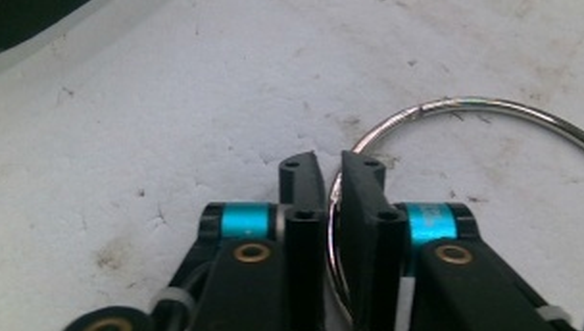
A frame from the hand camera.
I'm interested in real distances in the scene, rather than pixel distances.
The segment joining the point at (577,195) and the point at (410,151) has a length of 47mm.
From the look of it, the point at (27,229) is 112mm from the camera.
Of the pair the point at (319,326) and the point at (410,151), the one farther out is the point at (410,151).
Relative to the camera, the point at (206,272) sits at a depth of 75mm.
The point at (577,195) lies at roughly 114mm from the camera.
